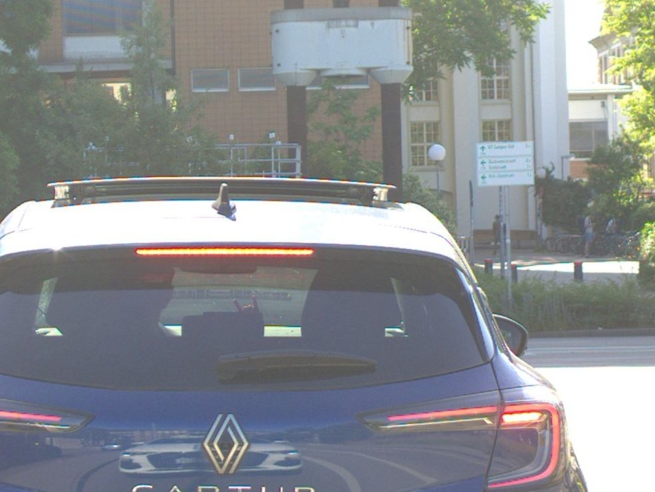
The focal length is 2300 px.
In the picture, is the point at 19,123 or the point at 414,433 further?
the point at 19,123

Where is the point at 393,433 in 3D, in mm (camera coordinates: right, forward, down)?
(141, 4931, 399)

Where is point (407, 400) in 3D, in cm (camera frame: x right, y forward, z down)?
(18, 501, 33)

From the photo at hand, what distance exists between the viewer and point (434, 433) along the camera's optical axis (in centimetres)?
496

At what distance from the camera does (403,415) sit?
495cm

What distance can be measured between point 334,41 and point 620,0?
2344 cm

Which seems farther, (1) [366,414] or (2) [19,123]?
(2) [19,123]

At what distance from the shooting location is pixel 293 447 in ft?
15.8

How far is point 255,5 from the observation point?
79474 millimetres

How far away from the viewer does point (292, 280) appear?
5217 millimetres

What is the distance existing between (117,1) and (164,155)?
1552 inches

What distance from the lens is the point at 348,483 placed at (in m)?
4.89

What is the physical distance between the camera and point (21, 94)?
211ft

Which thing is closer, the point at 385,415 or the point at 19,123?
the point at 385,415

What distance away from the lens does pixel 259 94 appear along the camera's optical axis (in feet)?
261

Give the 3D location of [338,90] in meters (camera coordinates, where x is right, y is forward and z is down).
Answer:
(0.31, 67.23, -4.50)

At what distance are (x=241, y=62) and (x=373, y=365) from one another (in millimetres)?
74794

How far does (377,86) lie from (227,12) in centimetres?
1366

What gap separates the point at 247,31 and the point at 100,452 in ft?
246

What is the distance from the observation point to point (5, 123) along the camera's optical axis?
61195 millimetres

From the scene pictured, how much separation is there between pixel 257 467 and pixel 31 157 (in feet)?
163
